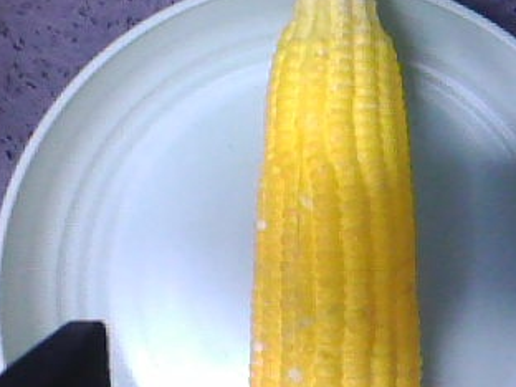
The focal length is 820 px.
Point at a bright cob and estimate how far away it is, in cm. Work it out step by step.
Pixel: (329, 139)
Edges: (257, 244), (415, 244)
Span in the image = 415 - 257 = 158 px
True span: about 4.5 cm
Depth = focal length * true span / span in the image = 820 * 4.5 / 158 = 23.4 cm
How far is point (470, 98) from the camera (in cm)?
27.1
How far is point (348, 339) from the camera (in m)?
0.22
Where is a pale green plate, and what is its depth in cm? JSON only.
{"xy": [510, 238], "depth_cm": 26.8}
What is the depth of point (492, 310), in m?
0.27
